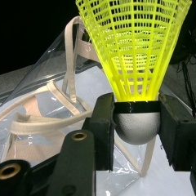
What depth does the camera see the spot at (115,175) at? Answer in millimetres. Roughly 306 mm
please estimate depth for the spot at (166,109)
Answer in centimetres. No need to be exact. Roughly 8 cm
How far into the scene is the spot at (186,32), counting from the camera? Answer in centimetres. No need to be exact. Roughly 142 cm
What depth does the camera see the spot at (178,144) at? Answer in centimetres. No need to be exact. Roughly 7 cm
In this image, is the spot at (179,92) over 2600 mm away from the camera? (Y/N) N
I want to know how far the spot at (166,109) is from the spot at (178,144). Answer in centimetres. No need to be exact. Roughly 2 cm
